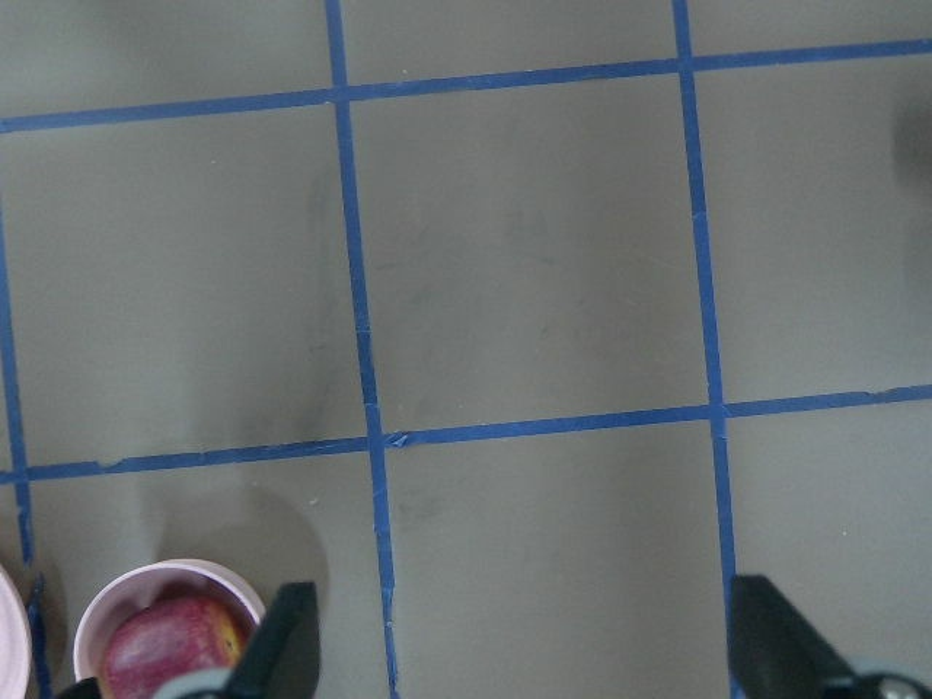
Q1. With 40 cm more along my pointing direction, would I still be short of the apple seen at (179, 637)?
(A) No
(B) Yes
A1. A

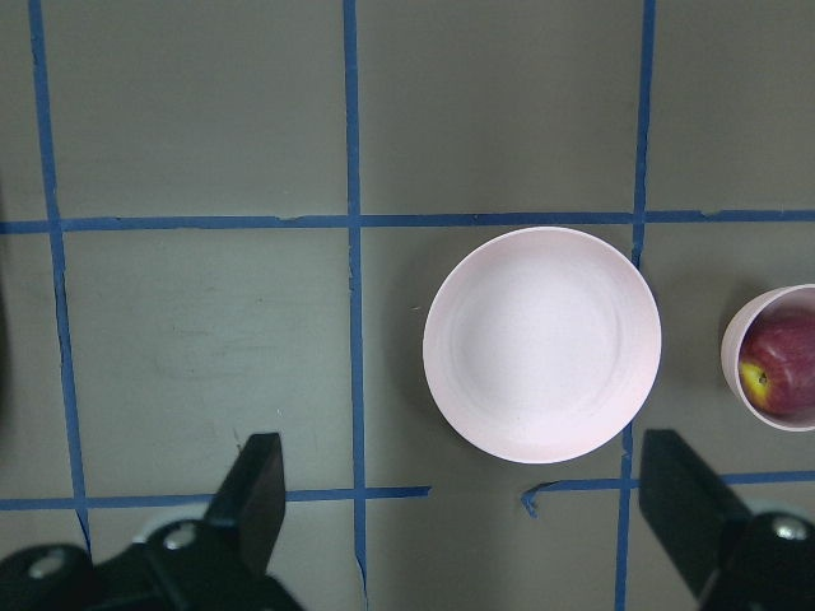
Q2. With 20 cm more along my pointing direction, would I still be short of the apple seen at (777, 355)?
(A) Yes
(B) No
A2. A

